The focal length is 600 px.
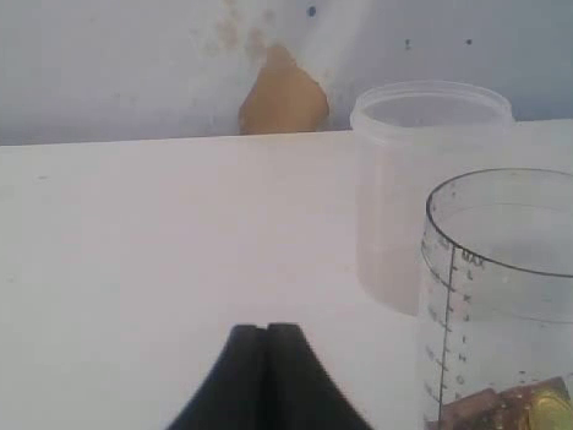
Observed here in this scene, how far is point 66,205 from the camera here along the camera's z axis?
51.2cm

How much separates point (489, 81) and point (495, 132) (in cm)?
37.0

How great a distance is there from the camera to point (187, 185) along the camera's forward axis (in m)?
0.544

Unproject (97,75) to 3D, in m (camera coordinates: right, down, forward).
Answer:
(-0.204, -0.150, 0.637)

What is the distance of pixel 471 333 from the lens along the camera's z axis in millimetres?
230

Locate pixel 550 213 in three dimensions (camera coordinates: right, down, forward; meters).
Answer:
(0.114, -0.001, 0.269)

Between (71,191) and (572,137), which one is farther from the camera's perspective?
(572,137)

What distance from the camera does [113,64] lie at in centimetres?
63.3

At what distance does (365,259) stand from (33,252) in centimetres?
24.6

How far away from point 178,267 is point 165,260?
0.014 m

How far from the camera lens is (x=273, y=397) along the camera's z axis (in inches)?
3.70

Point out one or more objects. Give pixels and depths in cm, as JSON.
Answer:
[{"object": "faint frosted cup", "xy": [389, 200], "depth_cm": 35.6}]

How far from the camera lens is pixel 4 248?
1.486 ft

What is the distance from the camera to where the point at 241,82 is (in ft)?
2.160

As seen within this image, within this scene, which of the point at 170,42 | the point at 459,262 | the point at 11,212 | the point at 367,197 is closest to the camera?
the point at 459,262

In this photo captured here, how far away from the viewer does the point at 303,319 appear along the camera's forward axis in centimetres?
38.2

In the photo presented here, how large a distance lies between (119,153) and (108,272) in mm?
215

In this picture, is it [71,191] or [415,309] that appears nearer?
[415,309]
